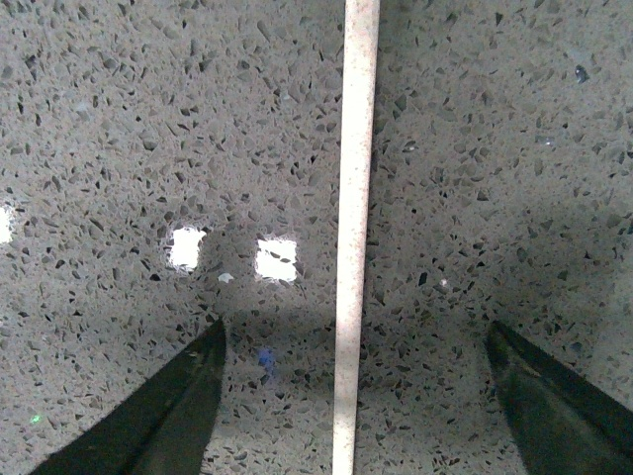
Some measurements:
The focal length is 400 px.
camera range to the spot at (246, 170) (inches): 3.8
the spot at (558, 180) depth from viewpoint (inches): 3.7
viewer distance to the spot at (73, 417) (inches): 4.5
the spot at (558, 180) to the spot at (246, 170) straight line (inches): 2.9
sensor-to-spot at (261, 317) distance (inches): 4.1
